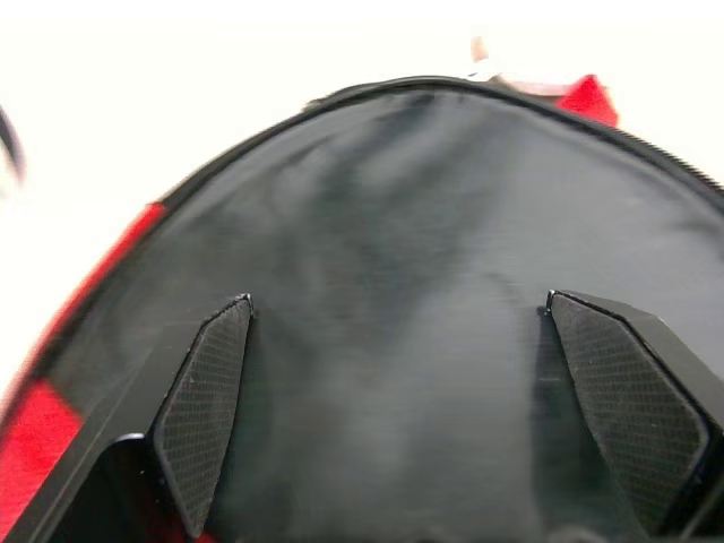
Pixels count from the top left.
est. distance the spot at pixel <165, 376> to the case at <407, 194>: 8.3 centimetres.
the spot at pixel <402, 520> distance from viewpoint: 8.1 centimetres.
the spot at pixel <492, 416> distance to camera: 9.4 centimetres.
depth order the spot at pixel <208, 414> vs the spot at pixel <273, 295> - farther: The spot at pixel <273, 295>.
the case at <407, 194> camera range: 12.7 centimetres.
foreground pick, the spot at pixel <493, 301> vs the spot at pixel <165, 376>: The spot at pixel <165, 376>.
